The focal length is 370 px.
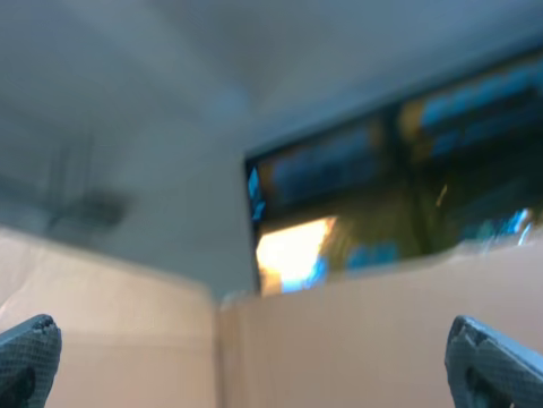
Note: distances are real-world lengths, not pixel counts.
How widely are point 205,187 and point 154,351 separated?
1.716 metres

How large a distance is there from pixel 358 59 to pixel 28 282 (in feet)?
5.310

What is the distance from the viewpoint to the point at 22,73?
5.073 ft

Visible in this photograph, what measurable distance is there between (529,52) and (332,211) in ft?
3.712

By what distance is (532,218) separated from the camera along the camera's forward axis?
155.5 cm

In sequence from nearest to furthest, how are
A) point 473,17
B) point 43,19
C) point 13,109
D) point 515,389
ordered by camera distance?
point 515,389, point 43,19, point 473,17, point 13,109

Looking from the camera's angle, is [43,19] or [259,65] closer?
[43,19]

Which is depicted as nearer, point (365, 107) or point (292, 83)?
point (292, 83)

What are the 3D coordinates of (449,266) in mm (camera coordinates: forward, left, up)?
(633, -298, -106)

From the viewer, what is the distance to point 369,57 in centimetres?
171.1

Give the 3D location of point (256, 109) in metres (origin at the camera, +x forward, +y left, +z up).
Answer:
(1.913, 0.082, 0.491)

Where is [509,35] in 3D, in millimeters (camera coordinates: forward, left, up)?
(1699, -1063, 752)

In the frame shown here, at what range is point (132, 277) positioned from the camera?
68.0 centimetres

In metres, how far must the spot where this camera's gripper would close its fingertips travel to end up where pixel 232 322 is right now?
0.760

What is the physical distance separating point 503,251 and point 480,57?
154.6 centimetres

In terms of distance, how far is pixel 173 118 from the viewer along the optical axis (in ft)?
6.195

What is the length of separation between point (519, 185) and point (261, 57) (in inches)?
48.50

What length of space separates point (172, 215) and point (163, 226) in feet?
0.321

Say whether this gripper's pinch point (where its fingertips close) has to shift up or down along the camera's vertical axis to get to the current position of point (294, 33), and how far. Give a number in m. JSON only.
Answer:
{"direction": "up", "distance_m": 0.753}

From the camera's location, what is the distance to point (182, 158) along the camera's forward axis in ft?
7.150

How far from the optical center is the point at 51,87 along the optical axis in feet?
5.342

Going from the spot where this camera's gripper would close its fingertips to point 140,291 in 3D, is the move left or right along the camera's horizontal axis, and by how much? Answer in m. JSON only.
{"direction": "left", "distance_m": 0.242}

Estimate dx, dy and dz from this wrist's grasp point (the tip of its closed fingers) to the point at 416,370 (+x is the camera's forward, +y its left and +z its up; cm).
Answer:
(52.5, -24.7, -24.1)

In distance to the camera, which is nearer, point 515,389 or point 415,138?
point 515,389

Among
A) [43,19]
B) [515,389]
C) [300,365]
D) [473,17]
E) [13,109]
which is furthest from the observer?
[13,109]

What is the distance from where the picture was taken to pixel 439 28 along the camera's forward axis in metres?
1.630

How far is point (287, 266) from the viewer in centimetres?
199.3
